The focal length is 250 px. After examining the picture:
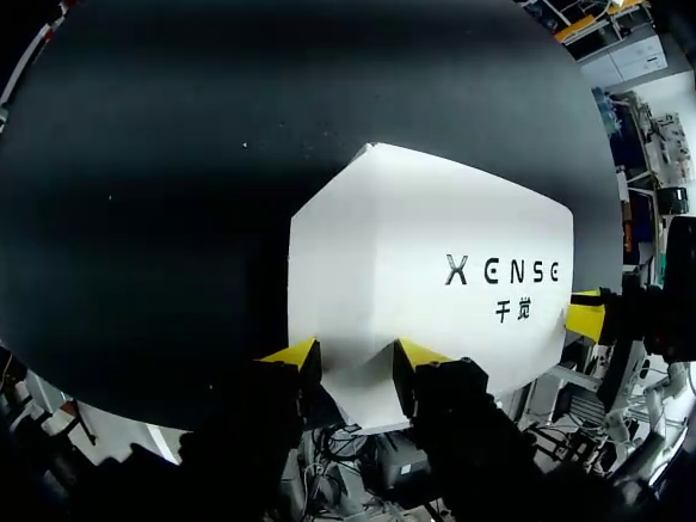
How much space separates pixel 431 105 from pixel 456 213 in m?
0.11

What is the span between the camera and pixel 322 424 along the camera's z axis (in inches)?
5.72

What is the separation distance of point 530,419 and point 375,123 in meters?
2.03

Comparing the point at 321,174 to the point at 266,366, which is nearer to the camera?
the point at 266,366

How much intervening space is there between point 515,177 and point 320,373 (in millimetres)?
222

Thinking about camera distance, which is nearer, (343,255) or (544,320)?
(343,255)

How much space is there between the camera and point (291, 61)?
0.430 ft

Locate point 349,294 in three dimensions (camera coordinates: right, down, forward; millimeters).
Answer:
(0, 14, 103)

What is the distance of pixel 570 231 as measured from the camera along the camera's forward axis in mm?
150

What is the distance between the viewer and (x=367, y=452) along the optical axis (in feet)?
2.74

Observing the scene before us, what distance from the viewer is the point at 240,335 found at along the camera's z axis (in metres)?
0.13

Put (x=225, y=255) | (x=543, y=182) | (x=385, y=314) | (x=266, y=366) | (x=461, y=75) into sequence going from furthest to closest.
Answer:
(x=543, y=182)
(x=461, y=75)
(x=225, y=255)
(x=385, y=314)
(x=266, y=366)

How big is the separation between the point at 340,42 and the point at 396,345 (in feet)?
0.68

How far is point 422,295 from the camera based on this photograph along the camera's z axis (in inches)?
4.15

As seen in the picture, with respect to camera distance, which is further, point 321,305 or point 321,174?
point 321,174

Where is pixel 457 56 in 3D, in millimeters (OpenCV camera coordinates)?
(106, -199, 168)

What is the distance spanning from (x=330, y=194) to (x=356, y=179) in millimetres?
14

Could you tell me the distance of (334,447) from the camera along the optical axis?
801 millimetres

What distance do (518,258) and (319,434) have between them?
3.138 feet

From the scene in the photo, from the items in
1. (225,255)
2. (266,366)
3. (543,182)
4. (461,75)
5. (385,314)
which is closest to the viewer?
(266,366)

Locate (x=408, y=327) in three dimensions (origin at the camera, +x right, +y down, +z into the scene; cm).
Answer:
(2.6, 2.9, 10.5)

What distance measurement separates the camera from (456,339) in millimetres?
113

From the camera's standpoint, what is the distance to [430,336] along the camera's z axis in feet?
0.36
